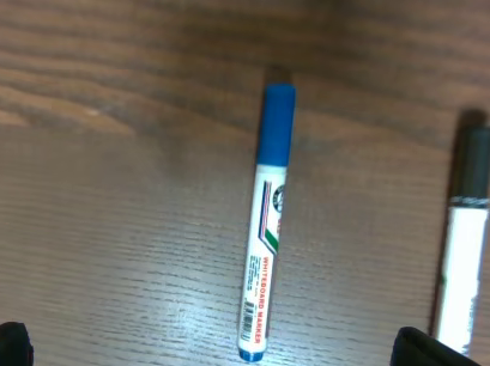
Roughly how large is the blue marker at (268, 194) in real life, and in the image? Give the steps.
True size ≈ 13.8 cm
Opposite edges: (249, 361), (281, 83)
Size in pixels = sqrt((281 - 249)^2 + (361 - 83)^2) = 280 px
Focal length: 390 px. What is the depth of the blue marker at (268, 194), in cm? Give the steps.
Distance = focal length * true size / size in pixels = 390 * 13.8 / 280 = 19.2 cm
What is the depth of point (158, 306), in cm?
21.6
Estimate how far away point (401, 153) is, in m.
0.192
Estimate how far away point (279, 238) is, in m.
0.204
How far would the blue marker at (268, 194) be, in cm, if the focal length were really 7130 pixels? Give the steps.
Distance = focal length * true size / size in pixels = 7130 * 13.8 / 280 = 351.4 cm
